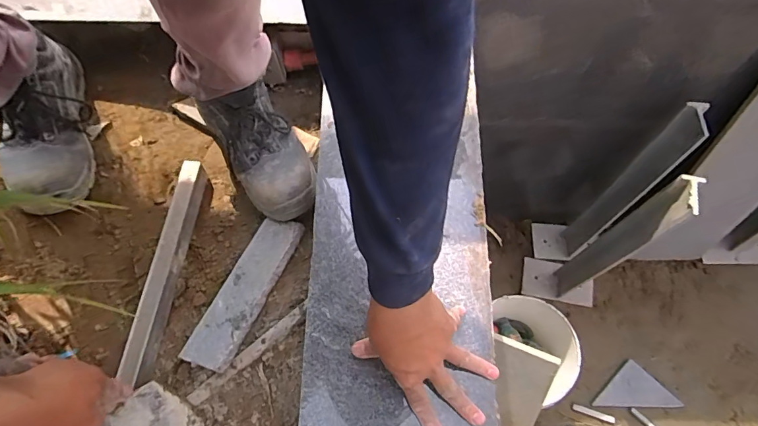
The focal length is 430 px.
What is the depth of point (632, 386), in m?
1.45
